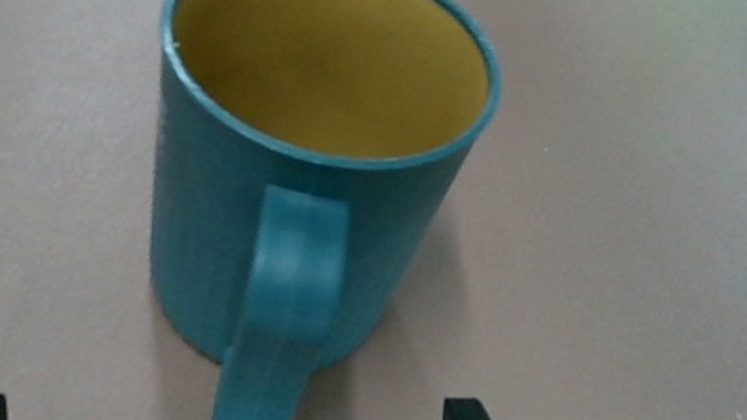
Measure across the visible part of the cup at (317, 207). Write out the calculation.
Physical size ~ 6.9 cm
Edges: (159, 120), (409, 258)
Size in the image = sqrt((409 - 159)**2 + (258 - 120)**2) = 286 px
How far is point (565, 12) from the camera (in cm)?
39.1
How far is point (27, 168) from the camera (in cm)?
25.0
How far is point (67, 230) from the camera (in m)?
0.234
